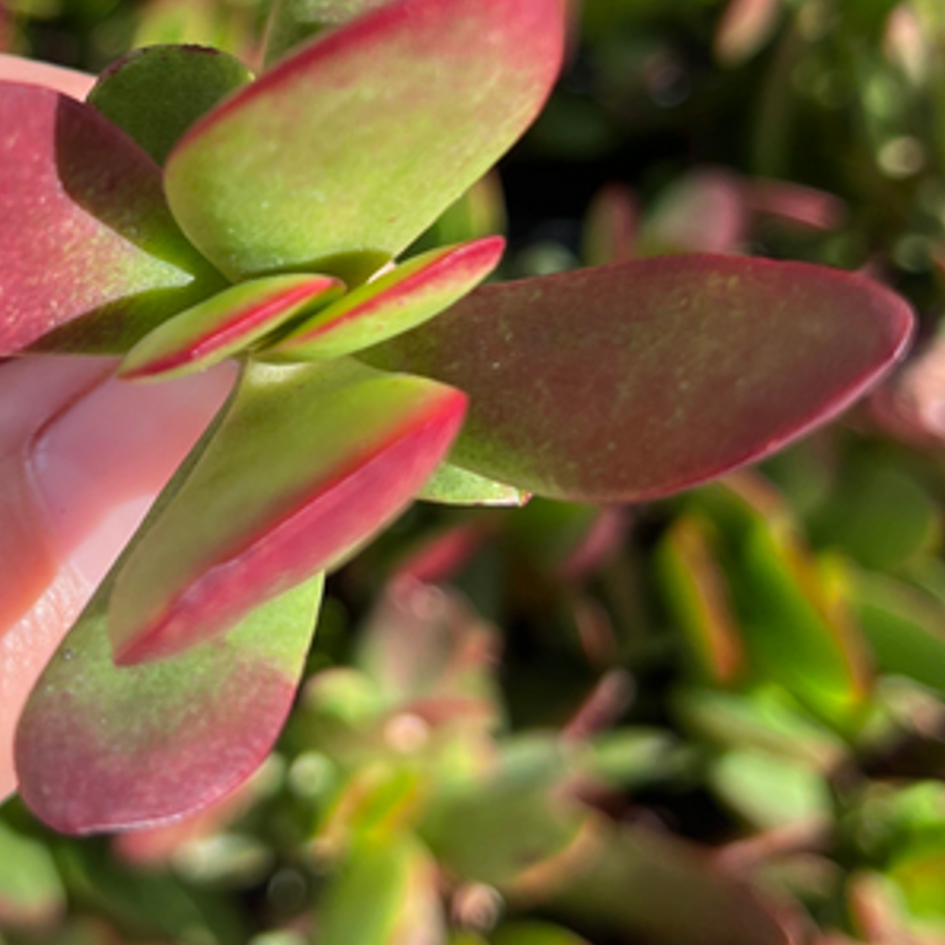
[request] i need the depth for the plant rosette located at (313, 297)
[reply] roughly 5 in
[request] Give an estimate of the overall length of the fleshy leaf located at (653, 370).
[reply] roughly 1 in
